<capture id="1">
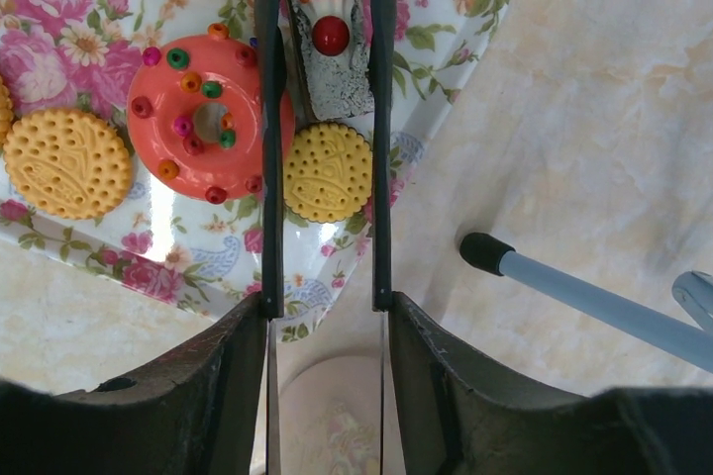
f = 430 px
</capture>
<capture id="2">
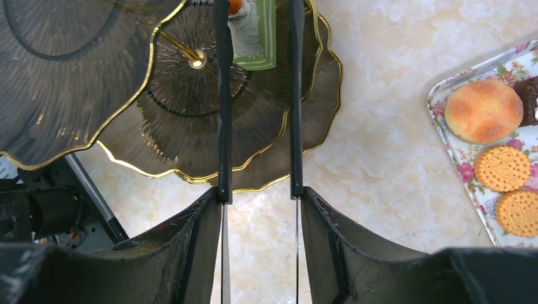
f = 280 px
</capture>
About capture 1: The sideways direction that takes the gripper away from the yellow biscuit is right.
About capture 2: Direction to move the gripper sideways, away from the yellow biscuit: left.
